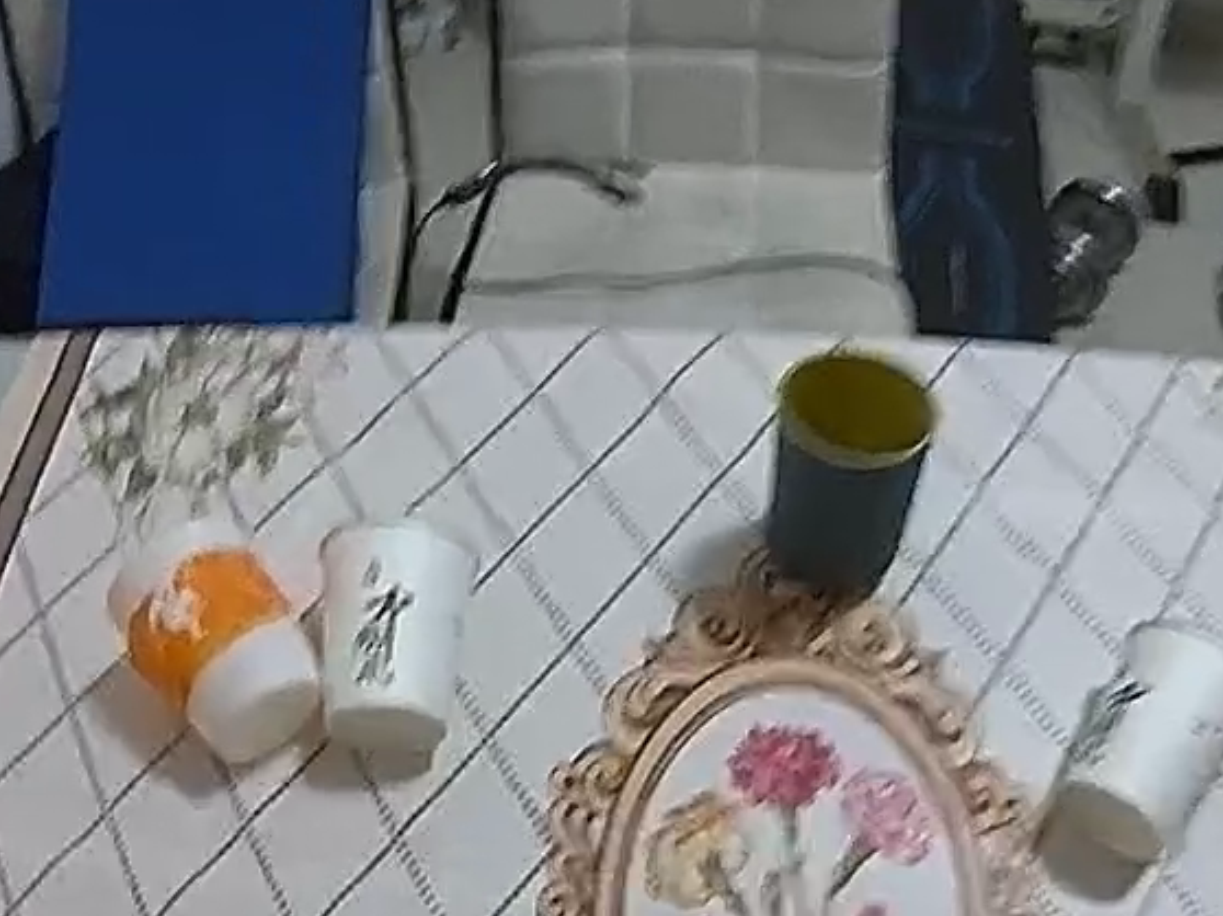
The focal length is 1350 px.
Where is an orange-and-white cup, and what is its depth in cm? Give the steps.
Position in the image: (211, 632)
Edges: (143, 537), (288, 742)
Size in the image = √((288 − 143)² + (742 − 537)²) = 251 px
Actual size ≈ 11.0 cm
Distance = focal length × actual size / size in the image = 1350 × 11.0 / 251 = 59.2 cm
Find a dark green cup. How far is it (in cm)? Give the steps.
Position in the image: (855, 426)
Edges: (805, 586), (871, 355)
Size in the image = √((871 − 805)² + (586 − 355)²) = 240 px
Actual size ≈ 11.0 cm
Distance = focal length × actual size / size in the image = 1350 × 11.0 / 240 = 61.9 cm
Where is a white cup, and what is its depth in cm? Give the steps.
Position in the image: (393, 573)
Edges: (388, 756), (398, 522)
Size in the image = √((398 − 388)² + (756 − 522)²) = 234 px
Actual size ≈ 10.0 cm
Distance = focal length × actual size / size in the image = 1350 × 10.0 / 234 = 57.7 cm
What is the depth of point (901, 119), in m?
1.772
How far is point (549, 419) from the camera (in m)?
0.699
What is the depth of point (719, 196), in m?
1.281
